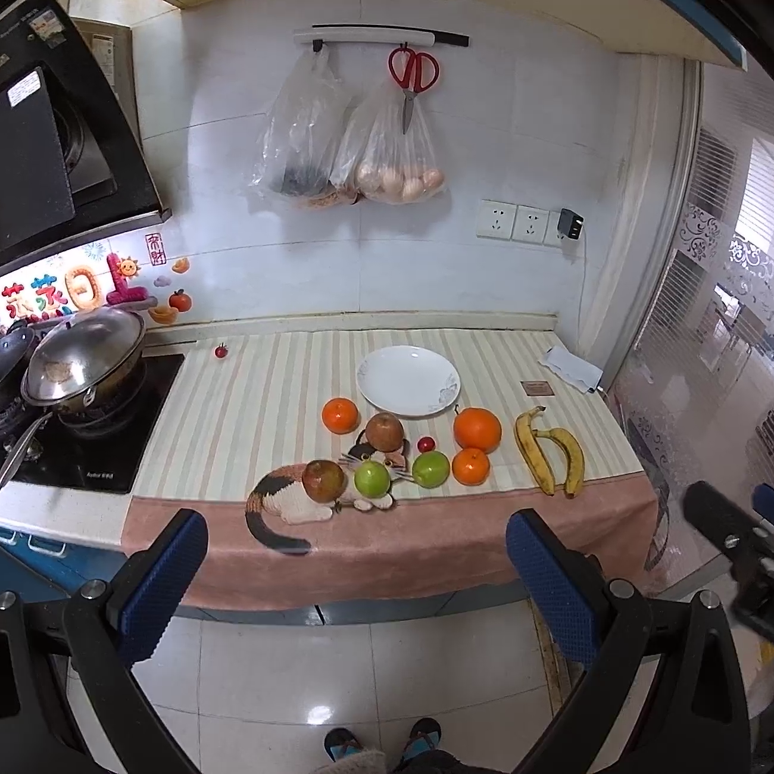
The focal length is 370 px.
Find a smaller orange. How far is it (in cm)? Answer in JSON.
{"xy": [340, 415], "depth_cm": 63.5}
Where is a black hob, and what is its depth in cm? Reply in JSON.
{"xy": [72, 463], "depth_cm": 58.3}
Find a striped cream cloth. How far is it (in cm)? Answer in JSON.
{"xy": [238, 417], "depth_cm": 68.6}
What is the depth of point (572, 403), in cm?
71.0
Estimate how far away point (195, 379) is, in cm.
76.7
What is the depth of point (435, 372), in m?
0.759
